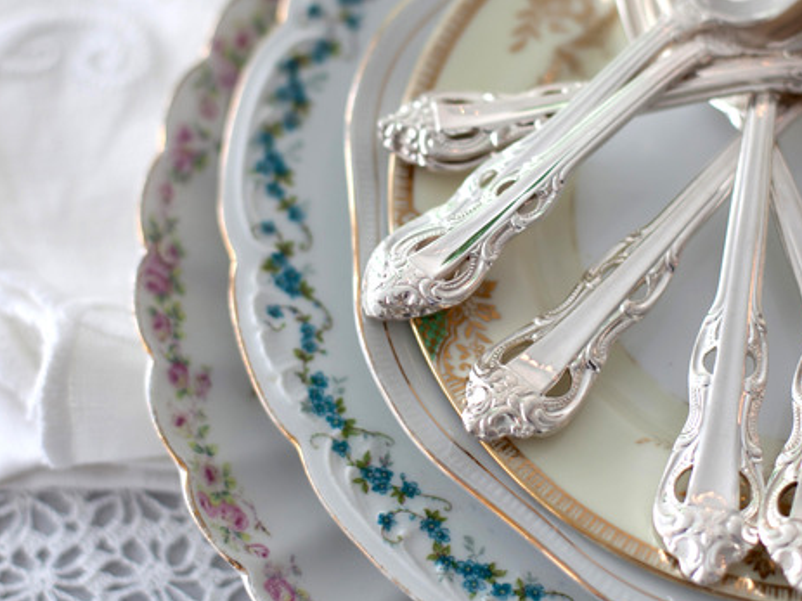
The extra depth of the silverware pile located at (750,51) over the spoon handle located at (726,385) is 5 cm.
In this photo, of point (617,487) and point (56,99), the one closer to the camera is point (617,487).
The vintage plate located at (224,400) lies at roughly 29 cm from the camera.
